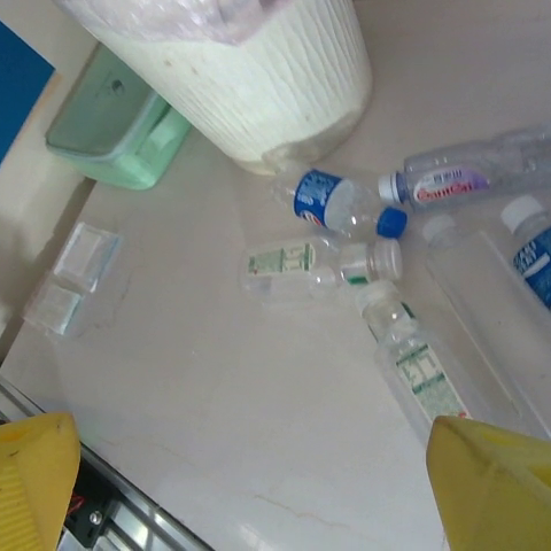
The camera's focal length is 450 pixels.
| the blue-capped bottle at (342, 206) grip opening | 5 cm |
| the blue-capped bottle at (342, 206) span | 15 cm |
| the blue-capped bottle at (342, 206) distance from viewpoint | 46 cm |
